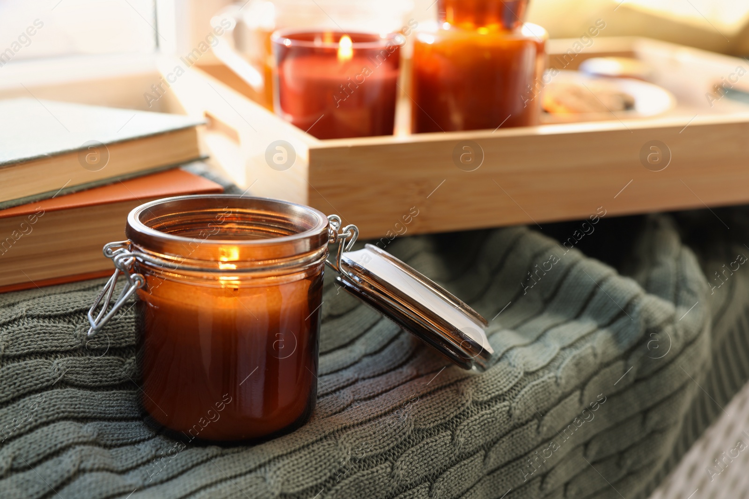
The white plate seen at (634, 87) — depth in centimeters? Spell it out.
Eighty-one centimetres.
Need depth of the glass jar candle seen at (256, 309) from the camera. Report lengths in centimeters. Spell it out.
Forty-one centimetres.
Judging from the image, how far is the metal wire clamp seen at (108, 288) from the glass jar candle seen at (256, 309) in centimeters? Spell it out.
Eight centimetres.
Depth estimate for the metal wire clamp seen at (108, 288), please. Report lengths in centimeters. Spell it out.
Forty-five centimetres.
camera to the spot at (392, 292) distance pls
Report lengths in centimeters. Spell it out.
Forty-five centimetres.
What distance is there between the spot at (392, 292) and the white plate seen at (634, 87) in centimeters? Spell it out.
Forty-four centimetres.
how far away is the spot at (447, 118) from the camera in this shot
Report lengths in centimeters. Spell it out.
Sixty-one centimetres.
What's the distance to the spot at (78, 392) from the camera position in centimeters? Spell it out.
Forty-five centimetres.
